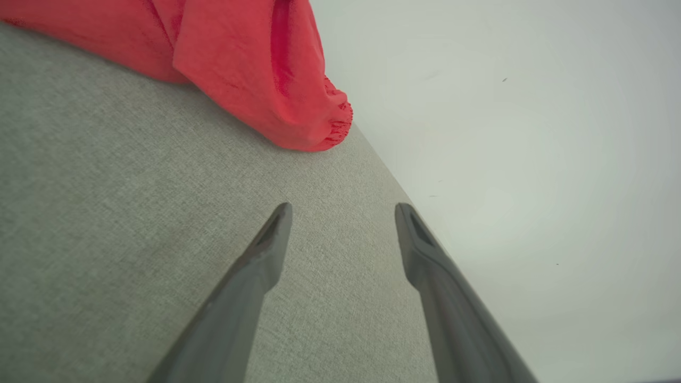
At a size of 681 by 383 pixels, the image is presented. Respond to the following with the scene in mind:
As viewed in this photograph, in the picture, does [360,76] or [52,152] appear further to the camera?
[360,76]

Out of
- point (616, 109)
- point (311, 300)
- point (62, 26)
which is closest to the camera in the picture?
point (62, 26)

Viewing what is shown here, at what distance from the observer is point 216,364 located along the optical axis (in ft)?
0.181

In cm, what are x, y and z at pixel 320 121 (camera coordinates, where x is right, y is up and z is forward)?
(-1.3, 4.3, 18.1)

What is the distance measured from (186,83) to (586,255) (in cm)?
91.6

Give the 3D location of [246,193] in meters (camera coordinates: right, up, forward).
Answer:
(-0.060, -0.006, 0.168)

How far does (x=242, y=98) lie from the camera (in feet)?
0.481

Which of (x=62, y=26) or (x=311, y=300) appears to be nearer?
(x=62, y=26)

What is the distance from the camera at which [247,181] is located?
17.4 centimetres

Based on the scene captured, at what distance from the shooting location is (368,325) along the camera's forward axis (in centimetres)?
20.8

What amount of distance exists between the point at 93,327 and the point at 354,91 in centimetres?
51.4

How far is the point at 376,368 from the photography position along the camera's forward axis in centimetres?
19.8

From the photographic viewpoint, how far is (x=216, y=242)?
0.143 m

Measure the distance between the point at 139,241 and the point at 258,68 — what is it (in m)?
0.104

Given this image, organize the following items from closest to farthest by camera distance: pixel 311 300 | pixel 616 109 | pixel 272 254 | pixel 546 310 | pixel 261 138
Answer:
pixel 272 254 < pixel 311 300 < pixel 261 138 < pixel 616 109 < pixel 546 310

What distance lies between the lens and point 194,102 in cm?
16.7

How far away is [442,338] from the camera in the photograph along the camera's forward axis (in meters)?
0.062

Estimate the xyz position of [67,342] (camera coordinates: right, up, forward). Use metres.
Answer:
(-0.100, -0.059, 0.090)

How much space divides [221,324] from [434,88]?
0.534 m

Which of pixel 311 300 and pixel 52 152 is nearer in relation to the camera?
pixel 52 152

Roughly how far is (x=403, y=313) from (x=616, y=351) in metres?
1.136

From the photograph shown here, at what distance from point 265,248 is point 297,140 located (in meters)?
0.112

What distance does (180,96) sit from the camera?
16.1cm
